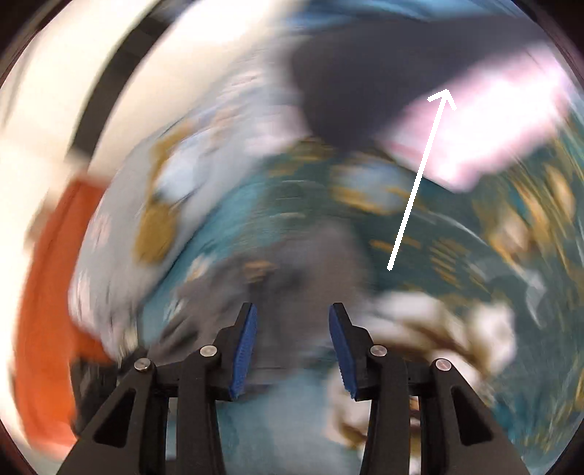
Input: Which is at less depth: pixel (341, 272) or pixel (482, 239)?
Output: Pixel (482, 239).
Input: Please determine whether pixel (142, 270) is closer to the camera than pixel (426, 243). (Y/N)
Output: N.
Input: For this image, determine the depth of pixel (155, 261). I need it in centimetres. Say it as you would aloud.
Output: Forty-two centimetres.
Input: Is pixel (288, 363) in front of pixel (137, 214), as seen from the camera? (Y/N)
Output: Y.
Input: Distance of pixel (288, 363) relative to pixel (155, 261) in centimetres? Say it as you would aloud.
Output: Thirty-eight centimetres.
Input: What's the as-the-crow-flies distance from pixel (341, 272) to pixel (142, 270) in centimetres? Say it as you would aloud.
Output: Fifty-two centimetres.
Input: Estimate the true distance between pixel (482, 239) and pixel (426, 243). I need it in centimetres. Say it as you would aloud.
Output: Five centimetres.
